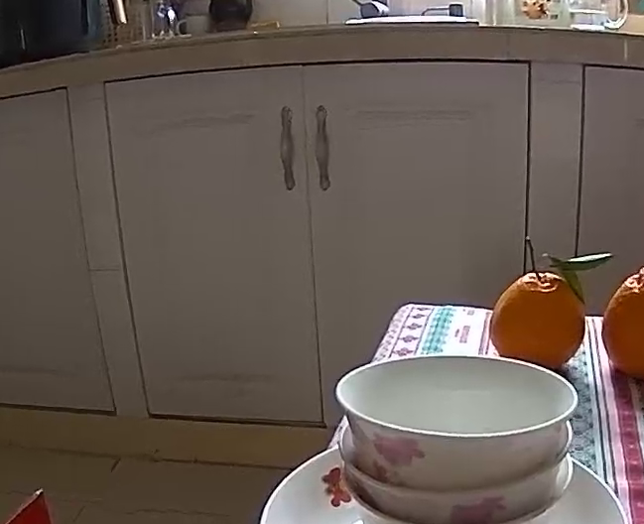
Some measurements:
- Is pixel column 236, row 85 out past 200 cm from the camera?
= No.
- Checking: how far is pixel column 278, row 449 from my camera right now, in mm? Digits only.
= 1445
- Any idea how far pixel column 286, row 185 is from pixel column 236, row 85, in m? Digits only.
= 0.194
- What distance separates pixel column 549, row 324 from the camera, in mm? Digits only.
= 566
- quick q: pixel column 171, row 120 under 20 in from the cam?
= No.
